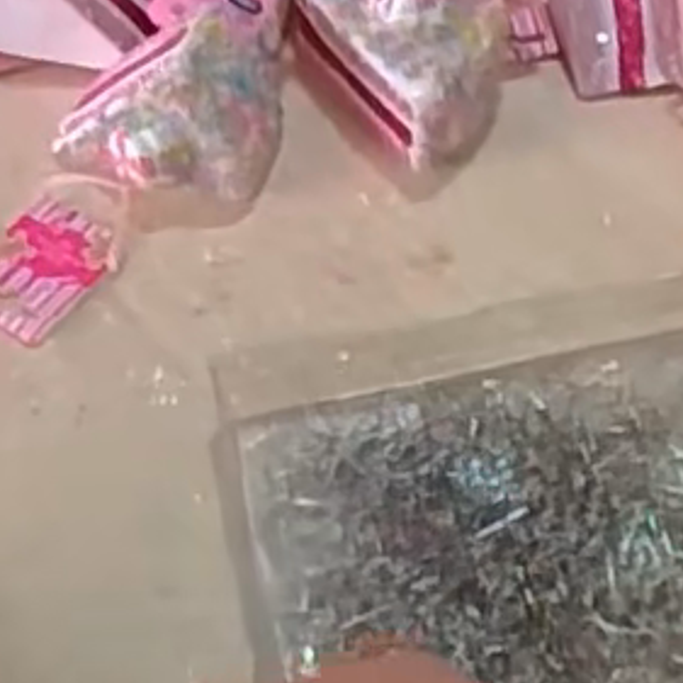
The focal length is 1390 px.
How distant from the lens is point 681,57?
58.8cm

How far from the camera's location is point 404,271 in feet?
1.84

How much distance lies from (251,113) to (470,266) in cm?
10.9

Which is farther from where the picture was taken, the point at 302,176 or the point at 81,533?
the point at 302,176

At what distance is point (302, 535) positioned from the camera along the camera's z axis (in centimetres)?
49.6

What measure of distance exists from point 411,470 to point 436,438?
0.01m

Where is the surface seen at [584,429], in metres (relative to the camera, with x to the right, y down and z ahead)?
(0.087, 0.031, 0.507)

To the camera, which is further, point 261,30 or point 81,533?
point 261,30

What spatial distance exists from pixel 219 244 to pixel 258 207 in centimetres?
2.5

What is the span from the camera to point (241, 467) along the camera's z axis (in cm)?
51.2

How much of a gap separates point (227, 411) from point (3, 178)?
15.6 centimetres

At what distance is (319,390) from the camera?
0.52 metres

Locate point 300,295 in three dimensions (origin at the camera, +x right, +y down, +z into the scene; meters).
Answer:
(-0.017, -0.019, 0.558)

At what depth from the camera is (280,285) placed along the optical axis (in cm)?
56.1

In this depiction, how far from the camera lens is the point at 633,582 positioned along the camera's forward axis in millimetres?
477

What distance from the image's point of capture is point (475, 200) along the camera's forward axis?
1.914 feet

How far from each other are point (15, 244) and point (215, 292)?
0.09 meters

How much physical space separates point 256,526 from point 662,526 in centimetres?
14.0

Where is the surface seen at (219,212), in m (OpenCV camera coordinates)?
(-0.050, -0.053, 0.570)

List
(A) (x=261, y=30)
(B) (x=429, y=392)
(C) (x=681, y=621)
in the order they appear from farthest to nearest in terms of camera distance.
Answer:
(A) (x=261, y=30) > (B) (x=429, y=392) > (C) (x=681, y=621)

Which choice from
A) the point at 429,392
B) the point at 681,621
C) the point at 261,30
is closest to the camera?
the point at 681,621

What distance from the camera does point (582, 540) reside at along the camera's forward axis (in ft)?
1.58
